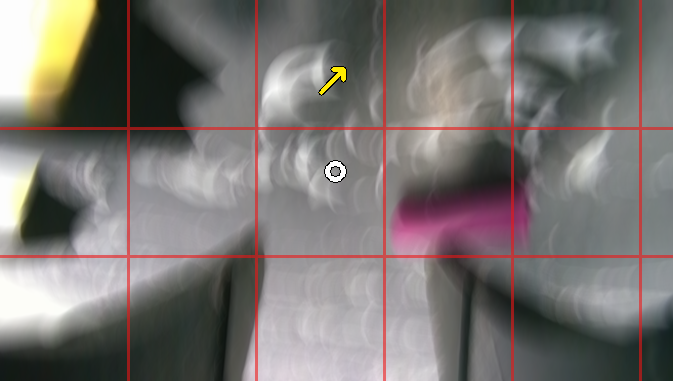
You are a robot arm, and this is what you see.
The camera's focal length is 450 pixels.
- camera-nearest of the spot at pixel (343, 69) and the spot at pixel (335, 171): The spot at pixel (343, 69)
